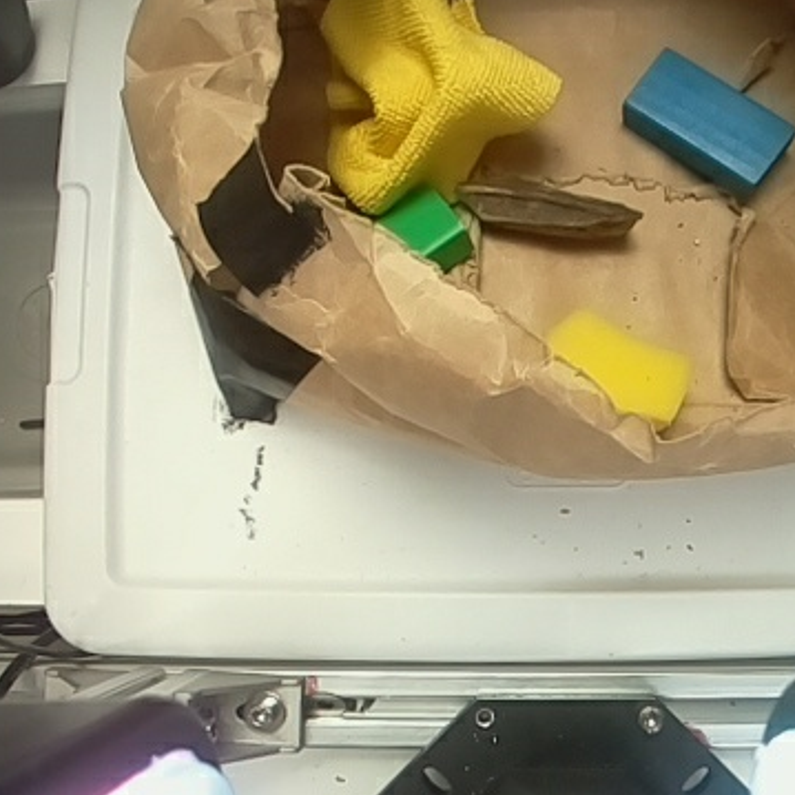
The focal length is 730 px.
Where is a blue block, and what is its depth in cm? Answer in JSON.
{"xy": [705, 122], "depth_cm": 27.1}
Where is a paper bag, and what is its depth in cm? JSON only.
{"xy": [455, 353], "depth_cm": 16.4}
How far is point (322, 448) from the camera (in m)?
0.286
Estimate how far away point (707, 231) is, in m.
0.287
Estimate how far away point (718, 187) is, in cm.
28.1
